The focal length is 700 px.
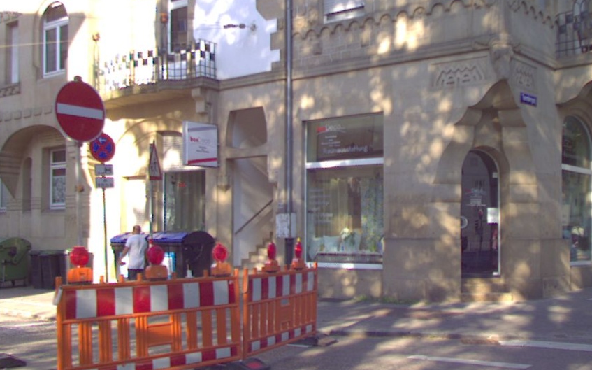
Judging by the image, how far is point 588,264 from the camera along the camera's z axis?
16.4 meters

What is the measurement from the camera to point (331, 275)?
14886mm

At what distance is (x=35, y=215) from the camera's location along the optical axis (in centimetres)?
2127

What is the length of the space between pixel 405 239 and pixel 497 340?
4.06m

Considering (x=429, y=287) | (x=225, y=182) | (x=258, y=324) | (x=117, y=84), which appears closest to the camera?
(x=258, y=324)

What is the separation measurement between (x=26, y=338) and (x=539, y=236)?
978cm

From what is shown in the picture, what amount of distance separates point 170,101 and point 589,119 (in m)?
9.92

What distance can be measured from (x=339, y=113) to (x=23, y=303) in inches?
413

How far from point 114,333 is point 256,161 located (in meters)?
5.47

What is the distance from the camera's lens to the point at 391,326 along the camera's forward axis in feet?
37.4

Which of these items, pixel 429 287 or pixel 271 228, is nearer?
pixel 429 287

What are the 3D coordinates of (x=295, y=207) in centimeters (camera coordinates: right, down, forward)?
(0, 49, 1547)

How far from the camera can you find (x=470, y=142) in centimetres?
1341

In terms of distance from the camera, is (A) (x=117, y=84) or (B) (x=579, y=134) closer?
(B) (x=579, y=134)

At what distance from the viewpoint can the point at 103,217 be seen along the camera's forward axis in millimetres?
19356

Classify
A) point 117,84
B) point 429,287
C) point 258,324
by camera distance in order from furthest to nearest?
1. point 117,84
2. point 429,287
3. point 258,324

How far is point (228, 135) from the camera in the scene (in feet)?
55.0

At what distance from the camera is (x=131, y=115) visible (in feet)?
61.4

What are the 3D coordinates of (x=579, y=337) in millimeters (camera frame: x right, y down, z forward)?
(4217, 2200, 10167)

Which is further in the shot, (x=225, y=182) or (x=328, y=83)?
(x=225, y=182)

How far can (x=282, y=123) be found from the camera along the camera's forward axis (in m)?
15.7

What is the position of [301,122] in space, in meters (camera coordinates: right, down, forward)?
(0.13, -1.33, 15.52)

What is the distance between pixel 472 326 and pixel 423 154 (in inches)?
147
